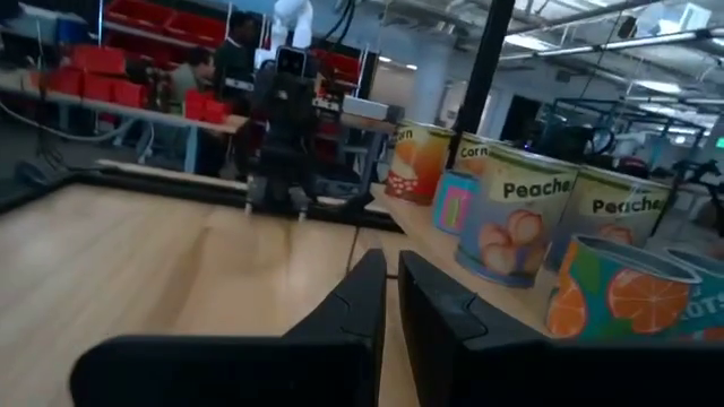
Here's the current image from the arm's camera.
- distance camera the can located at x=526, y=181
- That's 10.3 in.
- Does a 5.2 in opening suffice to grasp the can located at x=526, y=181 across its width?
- yes
